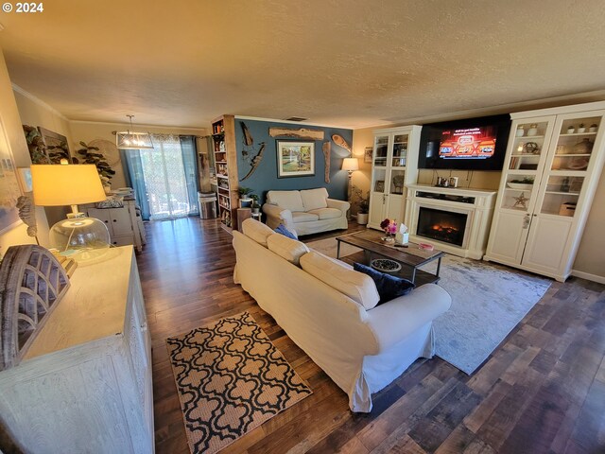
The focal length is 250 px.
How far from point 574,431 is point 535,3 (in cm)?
242

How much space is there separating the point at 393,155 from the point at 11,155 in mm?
5169

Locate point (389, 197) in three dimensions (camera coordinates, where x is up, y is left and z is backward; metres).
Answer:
(0.63, -1.84, -5.26)

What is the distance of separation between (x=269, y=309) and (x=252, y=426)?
1.05 m

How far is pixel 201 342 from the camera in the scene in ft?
7.13

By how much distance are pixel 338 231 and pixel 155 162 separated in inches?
192

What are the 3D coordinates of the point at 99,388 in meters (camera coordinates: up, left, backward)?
(-0.61, 0.76, -0.94)

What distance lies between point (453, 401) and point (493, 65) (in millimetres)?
2657

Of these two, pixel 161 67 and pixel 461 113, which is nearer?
pixel 161 67

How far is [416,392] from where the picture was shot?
68.1 inches

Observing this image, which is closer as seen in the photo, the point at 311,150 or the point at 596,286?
the point at 596,286

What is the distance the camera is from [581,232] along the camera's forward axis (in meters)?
3.25

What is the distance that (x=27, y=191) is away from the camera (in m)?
1.67

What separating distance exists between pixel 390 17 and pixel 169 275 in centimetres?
355

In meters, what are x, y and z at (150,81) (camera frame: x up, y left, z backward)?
(1.49, 1.56, -2.57)

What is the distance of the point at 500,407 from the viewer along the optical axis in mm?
1631

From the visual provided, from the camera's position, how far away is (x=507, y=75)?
2.37 meters

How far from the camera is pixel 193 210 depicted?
699 cm

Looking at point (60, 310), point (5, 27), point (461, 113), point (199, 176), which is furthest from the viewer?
point (199, 176)

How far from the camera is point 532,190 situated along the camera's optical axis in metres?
3.37

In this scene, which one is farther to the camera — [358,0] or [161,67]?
[161,67]

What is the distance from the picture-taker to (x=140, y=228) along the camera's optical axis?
439 cm

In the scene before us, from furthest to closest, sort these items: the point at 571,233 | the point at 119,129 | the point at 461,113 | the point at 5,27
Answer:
the point at 119,129, the point at 461,113, the point at 571,233, the point at 5,27
